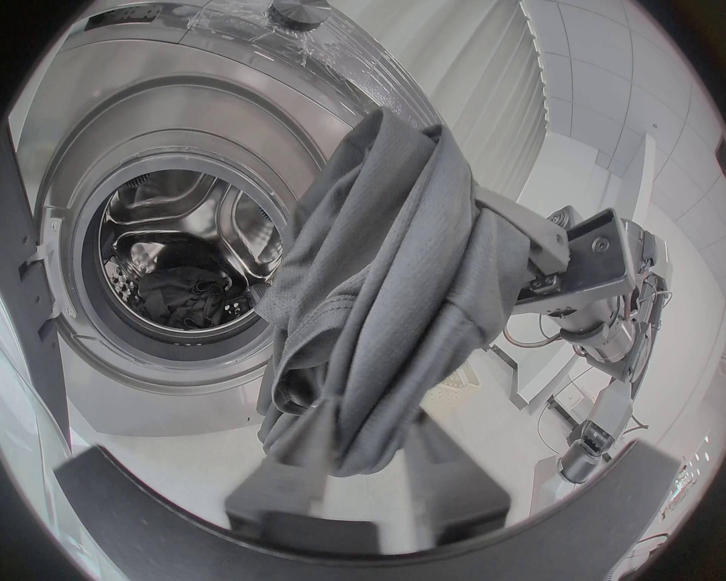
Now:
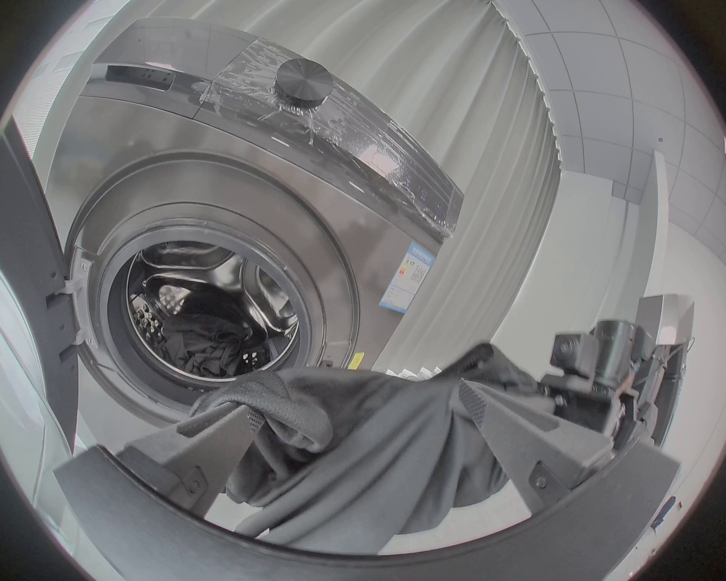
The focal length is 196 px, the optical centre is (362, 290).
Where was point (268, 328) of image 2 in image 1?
[248, 276]
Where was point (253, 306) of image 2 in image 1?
[231, 254]
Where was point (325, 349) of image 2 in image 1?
hidden
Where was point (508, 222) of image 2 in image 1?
[488, 172]
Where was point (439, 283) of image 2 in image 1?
hidden
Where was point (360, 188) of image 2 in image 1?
[351, 110]
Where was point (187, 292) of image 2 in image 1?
[160, 246]
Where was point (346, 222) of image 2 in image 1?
[335, 144]
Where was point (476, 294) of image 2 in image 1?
hidden
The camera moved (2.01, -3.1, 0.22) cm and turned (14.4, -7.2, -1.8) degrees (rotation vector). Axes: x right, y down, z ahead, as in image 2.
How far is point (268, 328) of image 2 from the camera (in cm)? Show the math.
In image 1: (248, 276)
Lens distortion: too large to triangulate
Depth by eye ≈ 55.5 cm
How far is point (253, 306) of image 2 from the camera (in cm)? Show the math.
In image 1: (231, 254)
Lens distortion: too large to triangulate
Depth by eye ≈ 50.2 cm
